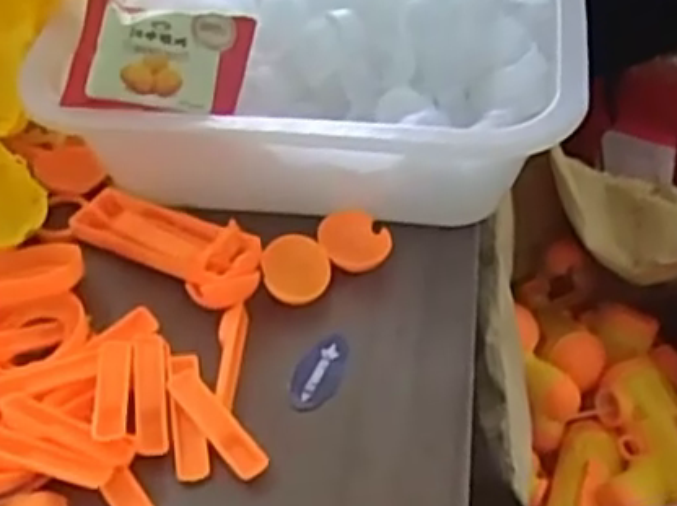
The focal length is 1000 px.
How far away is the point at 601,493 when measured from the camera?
86.2 cm

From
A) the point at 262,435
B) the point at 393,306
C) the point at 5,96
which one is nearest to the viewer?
the point at 262,435

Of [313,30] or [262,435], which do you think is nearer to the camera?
[262,435]

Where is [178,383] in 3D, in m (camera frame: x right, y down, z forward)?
(-0.074, 0.060, 0.466)

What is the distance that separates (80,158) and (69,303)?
120 mm

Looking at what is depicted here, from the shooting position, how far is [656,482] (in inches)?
34.12

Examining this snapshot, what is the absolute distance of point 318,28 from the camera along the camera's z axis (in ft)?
1.787

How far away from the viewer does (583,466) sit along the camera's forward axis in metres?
0.903

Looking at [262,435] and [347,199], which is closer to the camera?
[262,435]

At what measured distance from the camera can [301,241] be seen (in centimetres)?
52.6

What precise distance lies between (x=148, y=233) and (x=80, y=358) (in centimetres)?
8.4

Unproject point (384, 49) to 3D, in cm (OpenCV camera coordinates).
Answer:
(2.6, -11.4, 55.0)

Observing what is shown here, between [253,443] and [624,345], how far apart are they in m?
0.599

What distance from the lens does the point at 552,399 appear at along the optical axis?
90.0 cm

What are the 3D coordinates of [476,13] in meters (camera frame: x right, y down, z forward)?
(0.077, -0.134, 0.551)

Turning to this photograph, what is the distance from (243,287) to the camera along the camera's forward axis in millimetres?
500

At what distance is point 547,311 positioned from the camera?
1.059 meters

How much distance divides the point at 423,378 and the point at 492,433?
0.199 meters

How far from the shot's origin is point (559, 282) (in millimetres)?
1059

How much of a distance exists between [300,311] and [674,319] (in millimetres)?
708

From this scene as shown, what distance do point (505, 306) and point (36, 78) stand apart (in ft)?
1.207

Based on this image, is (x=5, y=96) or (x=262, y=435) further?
(x=5, y=96)

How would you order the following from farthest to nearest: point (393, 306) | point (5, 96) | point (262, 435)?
point (5, 96) > point (393, 306) > point (262, 435)
